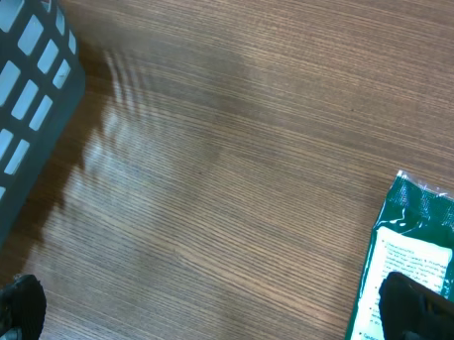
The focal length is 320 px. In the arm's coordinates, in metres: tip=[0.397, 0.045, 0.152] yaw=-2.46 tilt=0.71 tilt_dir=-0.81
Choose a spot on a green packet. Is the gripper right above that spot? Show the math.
Green packet: pixel (446, 239)
Spot straight below the gripper: (225, 273)
Offset right in the image ≈ 0.163 m
Offset up in the image ≈ 0.028 m
Image right, in the arm's axes = (cos(yaw), sin(yaw)) = (cos(-2.46), sin(-2.46)) = (-0.777, -0.630)
Image up, in the arm's axes = (-sin(yaw), cos(yaw)) = (0.630, -0.777)
Move = offset right · image right + offset up · image up = 0.163 · (-0.777, -0.630) + 0.028 · (0.630, -0.777) = (-0.109, -0.124) m
New position = tip + move = (0.397, 0.045) + (-0.109, -0.124) = (0.288, -0.079) m
Length of the move = √((-0.109)² + (-0.124)²) = 0.165 m
Lined up (within 0.02 m)? 0.165 ≥ 0.02, so no
